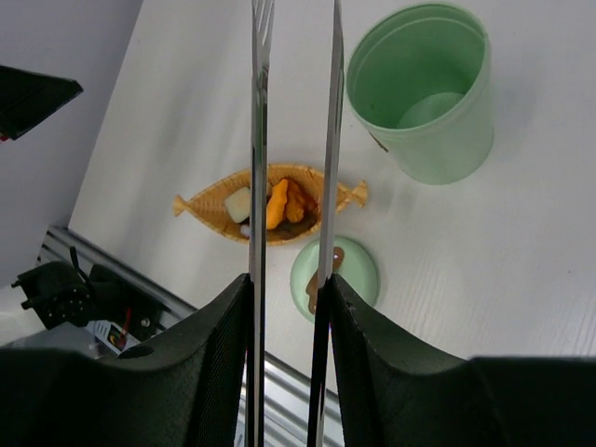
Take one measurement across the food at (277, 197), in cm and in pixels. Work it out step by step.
Actual span ~ 5.8 cm
Edges: (273, 228), (280, 181)
Apparent span = sqrt((280 - 273)**2 + (228 - 181)**2) = 48 px
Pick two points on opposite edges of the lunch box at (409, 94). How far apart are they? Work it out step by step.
Actual span ~ 10.3 cm
Edges: (349, 98), (490, 91)
Apparent span = sqrt((490 - 349)**2 + (98 - 91)**2) = 141 px
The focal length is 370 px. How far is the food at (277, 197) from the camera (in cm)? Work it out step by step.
Distance = focal length * actual span / apparent span = 370 * 5.8 / 48 = 44.7 cm
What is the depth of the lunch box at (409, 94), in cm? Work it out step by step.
Distance = focal length * actual span / apparent span = 370 * 10.3 / 141 = 27.0 cm
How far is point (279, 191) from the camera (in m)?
0.443
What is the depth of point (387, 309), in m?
0.404
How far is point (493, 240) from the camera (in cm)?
36.2
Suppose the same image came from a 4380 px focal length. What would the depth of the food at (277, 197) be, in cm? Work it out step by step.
Distance = focal length * actual span / apparent span = 4380 * 5.8 / 48 = 529.2 cm
